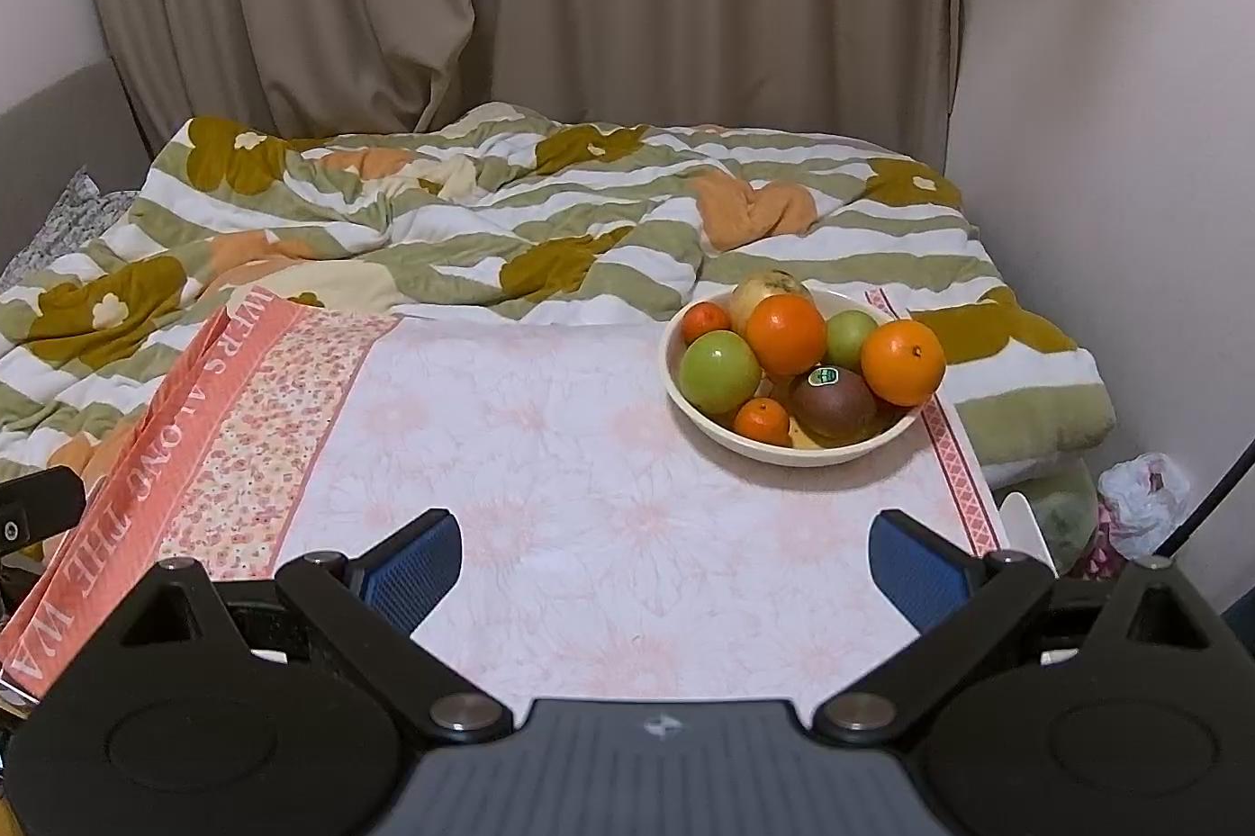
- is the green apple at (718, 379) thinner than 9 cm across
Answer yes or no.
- Yes.
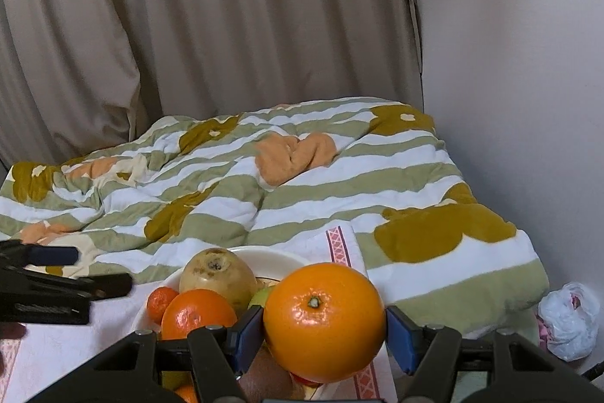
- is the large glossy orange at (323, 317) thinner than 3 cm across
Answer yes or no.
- No.
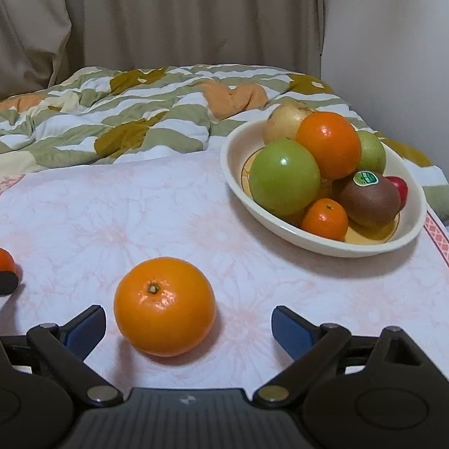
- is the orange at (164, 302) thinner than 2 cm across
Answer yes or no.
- No.
